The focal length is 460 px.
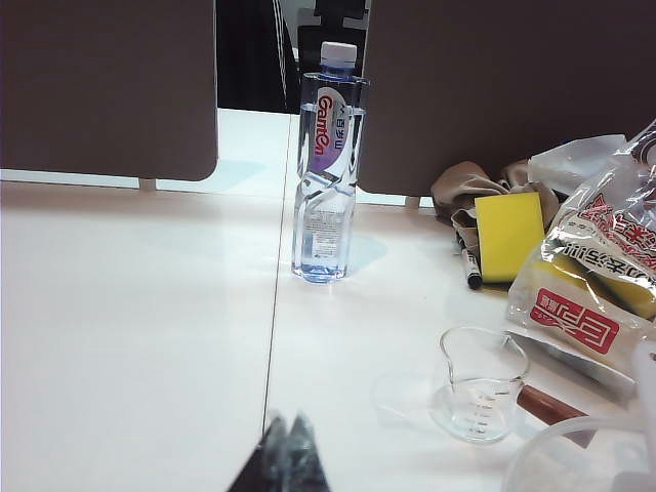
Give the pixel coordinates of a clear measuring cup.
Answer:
[481,382]

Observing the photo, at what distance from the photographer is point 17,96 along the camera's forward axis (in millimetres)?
607

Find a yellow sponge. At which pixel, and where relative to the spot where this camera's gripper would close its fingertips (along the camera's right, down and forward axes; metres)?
(509, 234), offset (0.204, -0.049, 0.423)

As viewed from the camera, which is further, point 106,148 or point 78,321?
point 106,148

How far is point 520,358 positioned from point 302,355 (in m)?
0.188

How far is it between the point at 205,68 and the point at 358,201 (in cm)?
29.1

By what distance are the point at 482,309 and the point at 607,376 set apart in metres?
0.131

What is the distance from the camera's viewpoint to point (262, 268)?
0.511 m

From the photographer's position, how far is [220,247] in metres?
0.546

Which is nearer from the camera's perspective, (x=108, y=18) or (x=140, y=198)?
(x=108, y=18)

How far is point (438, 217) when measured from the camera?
70.3 centimetres

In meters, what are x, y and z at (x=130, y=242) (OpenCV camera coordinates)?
(-0.233, -0.002, 0.535)

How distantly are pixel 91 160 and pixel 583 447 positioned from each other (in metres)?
0.658

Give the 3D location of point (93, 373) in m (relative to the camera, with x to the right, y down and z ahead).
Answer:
(-0.175, 0.094, 0.342)

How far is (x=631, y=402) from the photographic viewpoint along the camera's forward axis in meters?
0.368

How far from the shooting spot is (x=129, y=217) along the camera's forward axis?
598mm

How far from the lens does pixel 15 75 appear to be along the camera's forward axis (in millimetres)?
596

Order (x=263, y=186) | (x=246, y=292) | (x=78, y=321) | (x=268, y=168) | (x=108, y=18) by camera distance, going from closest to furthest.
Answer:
(x=78, y=321), (x=246, y=292), (x=108, y=18), (x=263, y=186), (x=268, y=168)

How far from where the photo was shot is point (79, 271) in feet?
1.538
